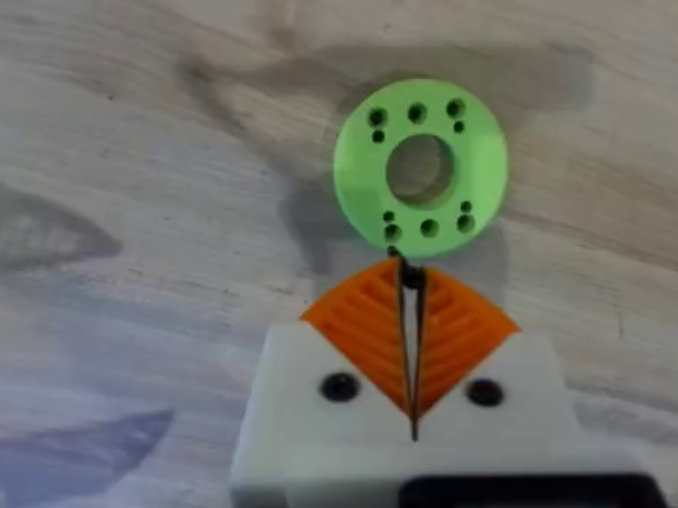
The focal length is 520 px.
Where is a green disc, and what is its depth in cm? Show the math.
Location: (421, 106)
Edge pixels: (335, 168), (506, 168)
Size in the image = 506 - 335 = 171 px
Physical size: about 8.6 cm
Depth = focal length * physical size / size in the image = 520 * 8.6 / 171 = 26.2 cm
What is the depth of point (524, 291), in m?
0.306
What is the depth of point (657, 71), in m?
0.279
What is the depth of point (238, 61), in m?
0.249
